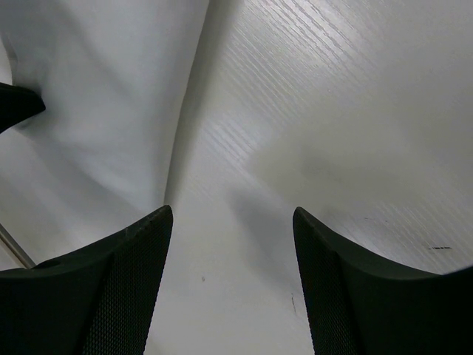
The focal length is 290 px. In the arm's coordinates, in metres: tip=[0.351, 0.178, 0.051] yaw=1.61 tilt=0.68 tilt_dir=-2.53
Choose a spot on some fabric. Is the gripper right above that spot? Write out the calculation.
Fabric: at (84, 166)
Going straight down, the gripper lands at: (258, 189)
Gap right in the image ~ -0.157 m
Gap up in the image ~ -0.004 m
Image right, in the arm's axes = (cos(yaw), sin(yaw)) = (cos(1.61), sin(1.61)) = (-0.039, 0.999)
Image up, in the arm's axes = (-sin(yaw), cos(yaw)) = (-0.999, -0.039)
Move = gap right * image right + gap up * image up = -0.157 * (-0.039, 0.999) + (-0.004) * (-0.999, -0.039) = (0.010, -0.157) m
Goal = tip + move = (0.351, 0.178) + (0.010, -0.157) = (0.361, 0.021) m
Distance to move = sqrt(0.010**2 + (-0.157)**2) = 0.157 m
Lined up (within 0.02 m)? 0.157 >= 0.02, so no
